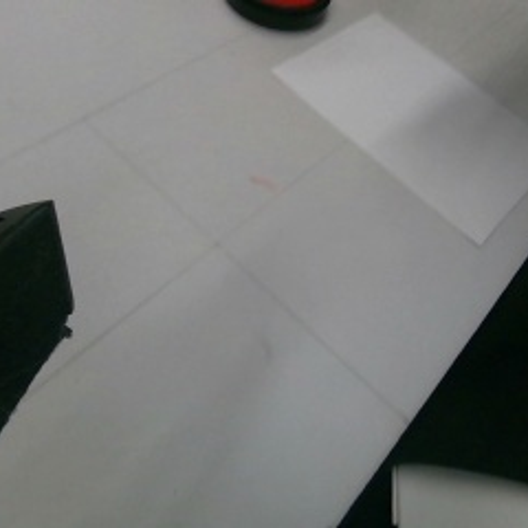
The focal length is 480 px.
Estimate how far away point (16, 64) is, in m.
0.24
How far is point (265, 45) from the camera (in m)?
0.28
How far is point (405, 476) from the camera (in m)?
0.18
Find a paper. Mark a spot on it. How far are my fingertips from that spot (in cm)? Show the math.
Where the fingertips would meet: at (291, 243), depth ≈ 10.8 cm
Paper: at (447, 139), depth ≈ 27.0 cm
Forward = object depth − fingertip depth = 27.0 − 10.8 = 16.2 cm
Right of the fingertips ≈ 9.5 cm
Down from the fingertips ≈ -6.6 cm
Total distance = √(forward² + right² + down²) = √(16.2² + 9.5² + (-6.6)²) = 19.9 cm
